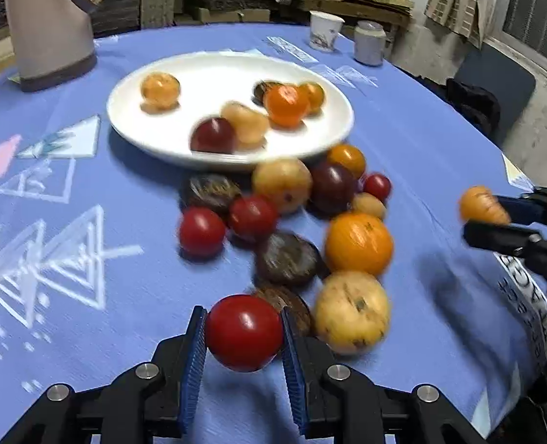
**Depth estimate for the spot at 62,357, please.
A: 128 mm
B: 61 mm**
A

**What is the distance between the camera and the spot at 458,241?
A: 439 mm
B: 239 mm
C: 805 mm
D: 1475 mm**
B

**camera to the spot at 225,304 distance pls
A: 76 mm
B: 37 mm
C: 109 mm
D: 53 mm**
C

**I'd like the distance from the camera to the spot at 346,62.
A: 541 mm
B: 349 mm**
A

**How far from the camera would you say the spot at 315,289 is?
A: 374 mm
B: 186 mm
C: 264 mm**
B

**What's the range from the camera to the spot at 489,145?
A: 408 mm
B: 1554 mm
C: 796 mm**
A

